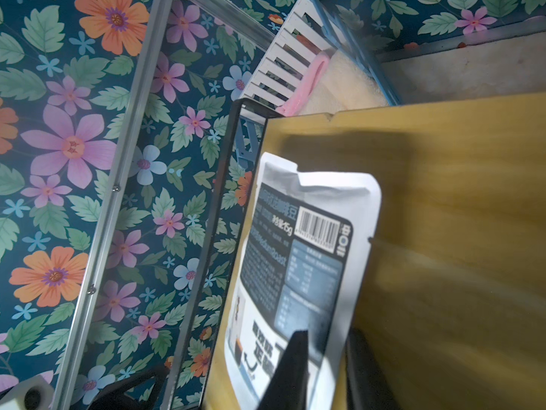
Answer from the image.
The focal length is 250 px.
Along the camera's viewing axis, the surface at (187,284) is 31.0 inches out.
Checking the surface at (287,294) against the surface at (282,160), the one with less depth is the surface at (287,294).
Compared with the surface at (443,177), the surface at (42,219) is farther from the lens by 20.6 inches.
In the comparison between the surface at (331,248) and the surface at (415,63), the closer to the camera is the surface at (331,248).
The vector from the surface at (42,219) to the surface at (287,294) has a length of 26.1 inches.
